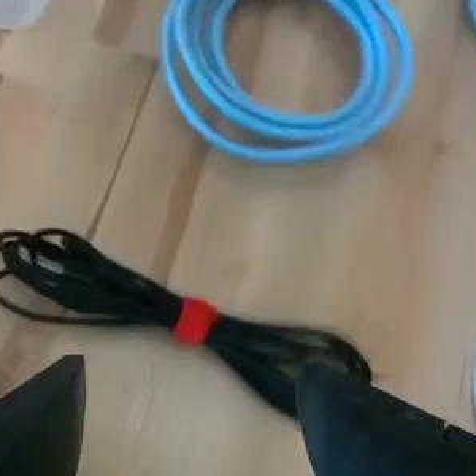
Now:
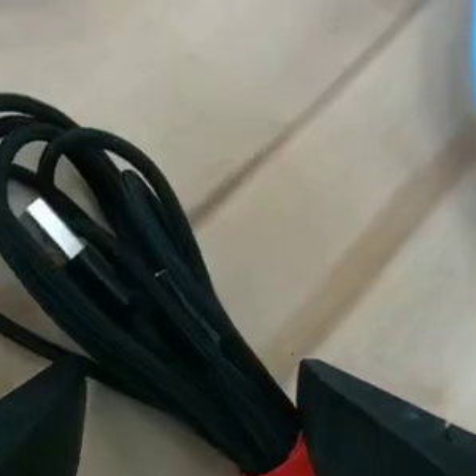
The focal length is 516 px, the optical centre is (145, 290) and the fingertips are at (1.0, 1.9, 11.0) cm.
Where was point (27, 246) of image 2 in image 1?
[43, 276]
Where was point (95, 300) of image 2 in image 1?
[77, 282]
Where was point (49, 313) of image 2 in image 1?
[57, 301]
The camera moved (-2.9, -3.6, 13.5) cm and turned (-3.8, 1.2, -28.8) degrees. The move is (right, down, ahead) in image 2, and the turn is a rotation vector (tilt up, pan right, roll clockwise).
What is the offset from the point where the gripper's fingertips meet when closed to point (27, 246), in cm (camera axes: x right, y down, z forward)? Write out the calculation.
In image 1: (43, 276)
Lens distortion: small
Corrected for the turn = (43, 276) rotated by (3.8, -1.2, 28.8) degrees = (59, 192)
Shift in y = 192 − 246 = -54 px
Pixels from centre = 192 − 290 = -98 px
Depth = (focal length × move down − pixels from centre × move ahead) / shift = (516 × (-3.6) − (-98) × 13.5) / (-54) = (-1857.6 − (-1323)) / (-54) = -534.6 / (-54) = 9.9 cm
Right of the camera = (x − centre x) × depth / focal length = (27 − 145) × 9.9 / 516 = -2.3 cm
Down from the camera = (y − centre y) × depth / focal length = (246 − 290) × 9.9 / 516 = -0.8 cm
From the fingertips = (right, down, depth) − fingertips = (-2.3, -0.8, 9.9) − (1.0, 1.9, 11.0) = (-3.3, -2.7, -1.1) cm
Would closing now pinch that exact spot? no
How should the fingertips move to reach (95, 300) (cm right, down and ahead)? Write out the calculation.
In image 1: (77, 282)
Lens distortion: small
Corrected for the turn = (77, 282) rotated by (3.8, -1.2, 28.8) degrees = (87, 214)
Shift in y = 214 − 300 = -86 px
Pixels from centre = 214 − 290 = -76 px
Depth = (focal length × move down − pixels from centre × move ahead) / shift = (516 × (-3.6) − (-76) × 13.5) / (-86) = (-1857.6 − (-1026)) / (-86) = -831.6 / (-86) = 9.7 cm
Right of the camera = (x − centre x) × depth / focal length = (95 − 145) × 9.7 / 516 = -0.9 cm
Down from the camera = (y − centre y) × depth / focal length = (300 − 290) × 9.7 / 516 = 0.2 cm
From the fingertips = (right, down, depth) − fingertips = (-0.9, 0.2, 9.7) − (1.0, 1.9, 11.0) = (-1.9, -1.7, -1.3) cm
Would closing now pinch that exact spot? no
